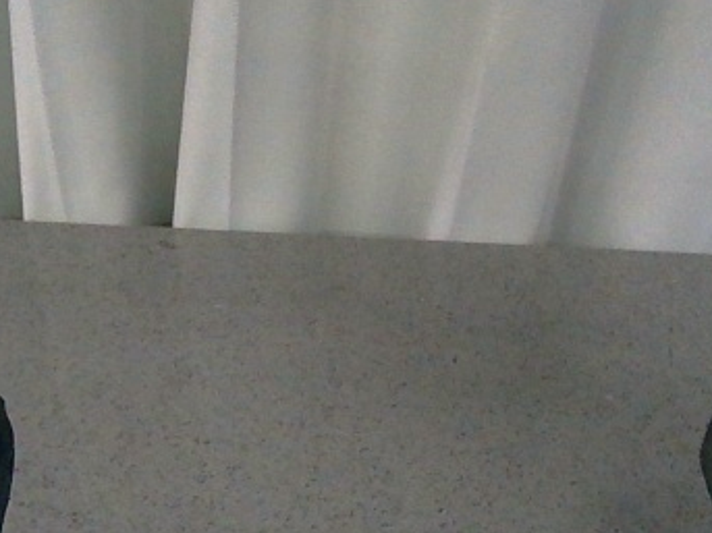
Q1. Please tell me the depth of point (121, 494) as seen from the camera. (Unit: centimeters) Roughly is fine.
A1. 42 cm

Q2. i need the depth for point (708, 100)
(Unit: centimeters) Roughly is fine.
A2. 61 cm

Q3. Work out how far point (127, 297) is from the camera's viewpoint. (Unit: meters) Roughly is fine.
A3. 0.57 m

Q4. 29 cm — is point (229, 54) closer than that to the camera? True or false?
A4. false

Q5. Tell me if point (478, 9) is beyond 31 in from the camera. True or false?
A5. false

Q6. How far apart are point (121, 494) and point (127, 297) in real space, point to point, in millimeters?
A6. 186 mm

